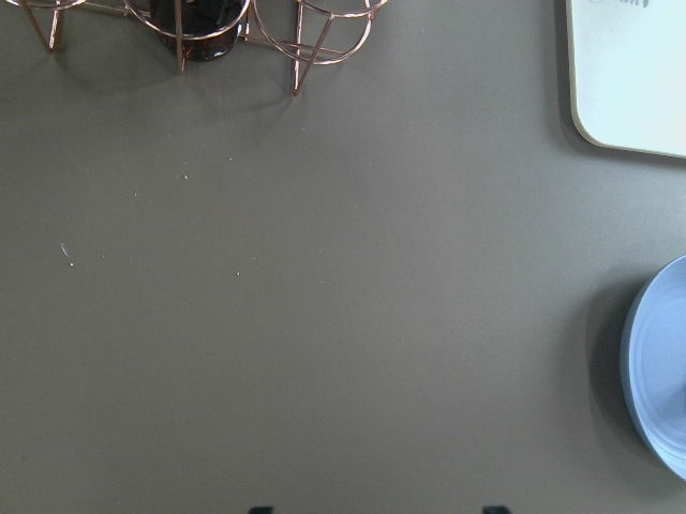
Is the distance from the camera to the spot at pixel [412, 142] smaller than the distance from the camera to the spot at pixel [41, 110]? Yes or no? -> no
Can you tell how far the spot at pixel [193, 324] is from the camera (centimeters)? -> I'd estimate 36.3 cm.
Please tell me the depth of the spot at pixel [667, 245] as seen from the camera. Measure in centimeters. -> 50.5 cm.
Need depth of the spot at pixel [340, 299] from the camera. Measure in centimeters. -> Approximately 39.8 cm.
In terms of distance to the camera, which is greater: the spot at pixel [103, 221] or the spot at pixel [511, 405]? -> That would be the spot at pixel [511, 405].
